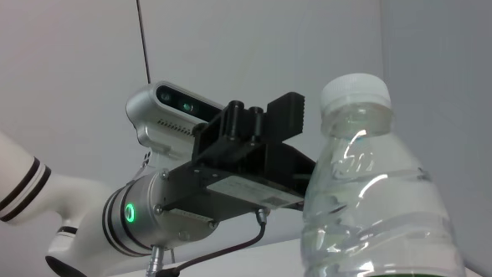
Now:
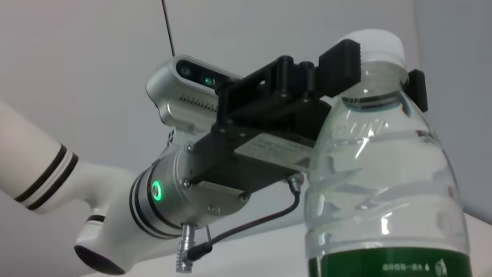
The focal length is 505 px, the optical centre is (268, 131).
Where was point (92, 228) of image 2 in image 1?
[64, 239]
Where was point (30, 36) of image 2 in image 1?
[6, 46]
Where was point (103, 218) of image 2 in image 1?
[75, 231]
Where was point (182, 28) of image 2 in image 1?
[159, 45]
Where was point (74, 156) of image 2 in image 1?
[47, 169]
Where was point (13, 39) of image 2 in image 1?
out of view
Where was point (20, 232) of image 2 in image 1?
out of view
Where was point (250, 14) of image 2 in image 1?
[226, 35]
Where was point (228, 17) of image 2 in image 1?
[204, 37]
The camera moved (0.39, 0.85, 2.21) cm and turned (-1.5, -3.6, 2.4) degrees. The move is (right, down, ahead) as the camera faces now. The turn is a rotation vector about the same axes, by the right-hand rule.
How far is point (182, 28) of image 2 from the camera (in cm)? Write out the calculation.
Same point in image 1: (159, 45)
Lens distortion: small
With the camera's turn undone = (159, 45) rotated by (1.5, 3.6, -2.4) degrees = (188, 36)
Parallax in y = 36 − 28 = 8 px, too small to triangulate
Depth ≈ 73.6 cm
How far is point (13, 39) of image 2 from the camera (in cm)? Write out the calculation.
Same point in image 1: out of view, so can't triangulate
Depth ≈ 69.0 cm
